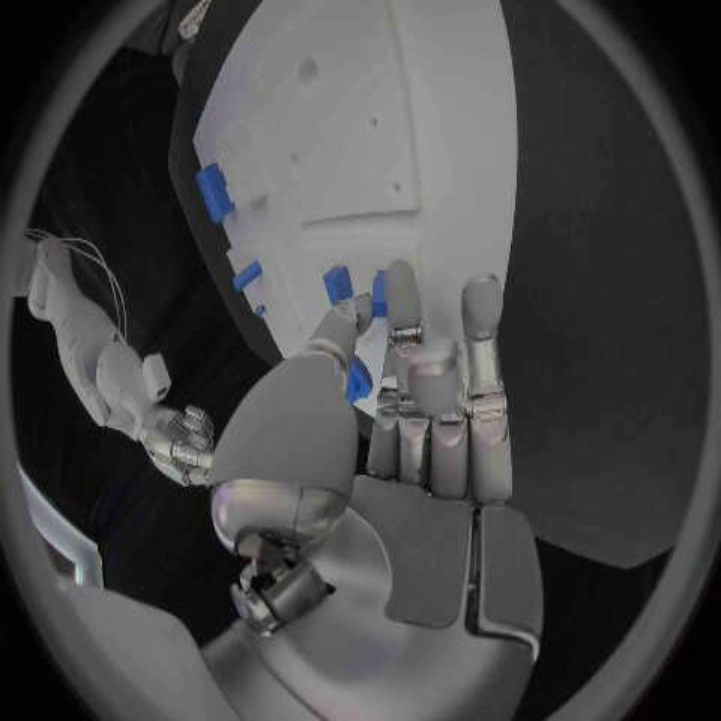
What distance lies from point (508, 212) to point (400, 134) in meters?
0.068

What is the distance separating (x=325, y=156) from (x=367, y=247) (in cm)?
6.1

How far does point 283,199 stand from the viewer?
156mm

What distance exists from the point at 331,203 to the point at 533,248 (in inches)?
5.35

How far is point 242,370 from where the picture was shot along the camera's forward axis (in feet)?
3.716

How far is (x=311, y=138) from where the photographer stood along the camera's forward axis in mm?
109

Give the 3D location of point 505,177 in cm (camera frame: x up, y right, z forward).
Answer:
(7.6, 7.3, 7.6)

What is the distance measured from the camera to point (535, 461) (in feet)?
0.560

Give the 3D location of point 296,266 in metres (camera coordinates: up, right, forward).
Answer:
(0.078, -0.071, 0.201)

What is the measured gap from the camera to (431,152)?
0.088m

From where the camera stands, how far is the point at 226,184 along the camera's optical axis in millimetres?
179

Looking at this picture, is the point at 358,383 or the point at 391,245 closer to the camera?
the point at 391,245

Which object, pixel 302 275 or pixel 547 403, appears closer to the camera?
pixel 547 403

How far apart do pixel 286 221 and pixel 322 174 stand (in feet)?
0.215

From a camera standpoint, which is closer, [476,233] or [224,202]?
[476,233]

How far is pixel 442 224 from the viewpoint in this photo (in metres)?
0.109

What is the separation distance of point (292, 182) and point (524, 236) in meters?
0.171

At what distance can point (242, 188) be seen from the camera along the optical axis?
158mm

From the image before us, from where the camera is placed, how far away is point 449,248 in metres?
0.115

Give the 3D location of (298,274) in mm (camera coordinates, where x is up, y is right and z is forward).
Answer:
(74, -71, 207)

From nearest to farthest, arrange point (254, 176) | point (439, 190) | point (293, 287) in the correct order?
point (439, 190)
point (254, 176)
point (293, 287)

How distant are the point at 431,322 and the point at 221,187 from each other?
267mm

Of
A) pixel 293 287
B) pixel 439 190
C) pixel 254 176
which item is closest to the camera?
pixel 439 190
